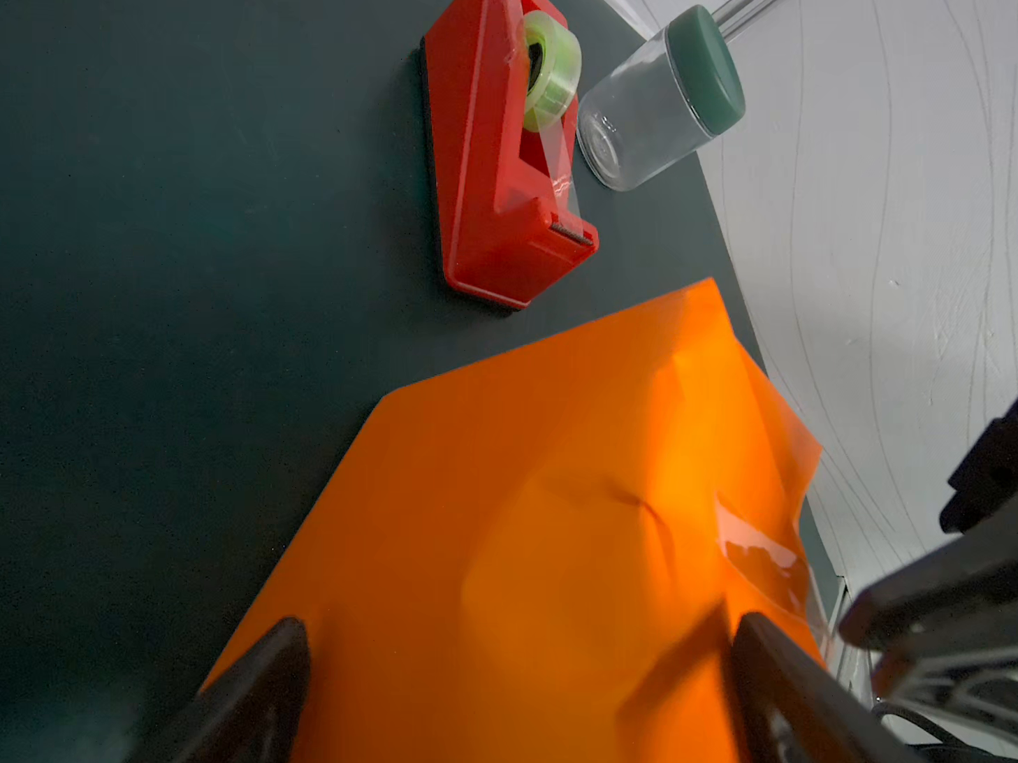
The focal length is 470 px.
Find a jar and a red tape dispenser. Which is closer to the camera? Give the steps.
Jar: at (659, 100), depth ≈ 34.2 cm
Red tape dispenser: at (506, 156), depth ≈ 22.2 cm
Depths: 22.2 < 34.2
Closer to the camera: red tape dispenser
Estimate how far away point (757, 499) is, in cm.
10.6
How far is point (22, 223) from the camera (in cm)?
13.2
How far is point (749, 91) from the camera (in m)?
0.63
